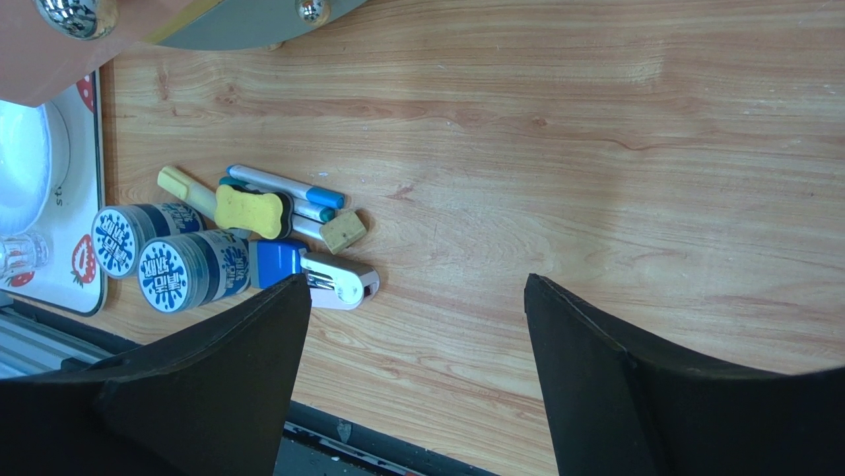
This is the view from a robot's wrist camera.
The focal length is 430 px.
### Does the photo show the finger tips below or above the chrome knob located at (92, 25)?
The finger tips appear below the chrome knob located at (92, 25) in the photo.

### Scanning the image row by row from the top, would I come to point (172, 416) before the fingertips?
No.

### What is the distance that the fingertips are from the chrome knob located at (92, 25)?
Looks like 13.6 centimetres.

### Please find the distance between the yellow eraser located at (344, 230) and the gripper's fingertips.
19.0 centimetres away.

